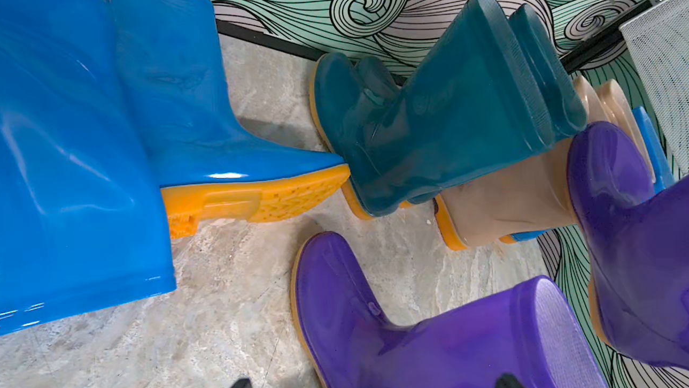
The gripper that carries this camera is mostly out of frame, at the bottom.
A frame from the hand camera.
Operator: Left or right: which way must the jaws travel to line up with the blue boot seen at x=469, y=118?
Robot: right
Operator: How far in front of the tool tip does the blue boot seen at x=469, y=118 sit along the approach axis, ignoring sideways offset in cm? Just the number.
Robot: 29.1
